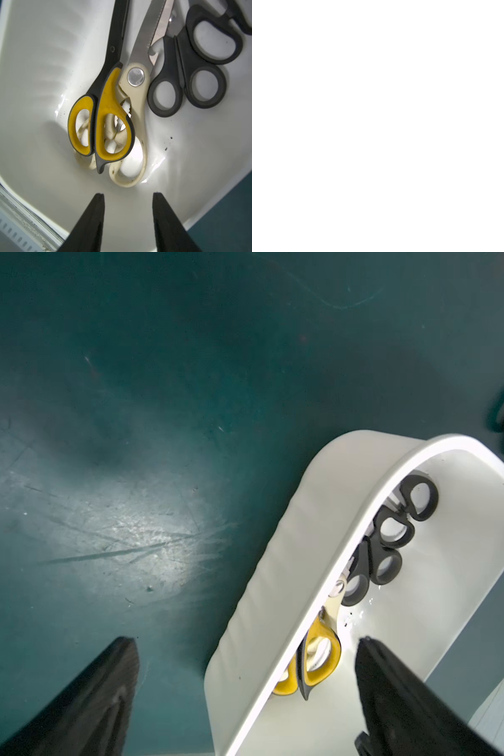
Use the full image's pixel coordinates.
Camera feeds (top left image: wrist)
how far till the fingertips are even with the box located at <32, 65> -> Around 2.4 in
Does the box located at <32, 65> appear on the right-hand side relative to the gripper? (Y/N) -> N
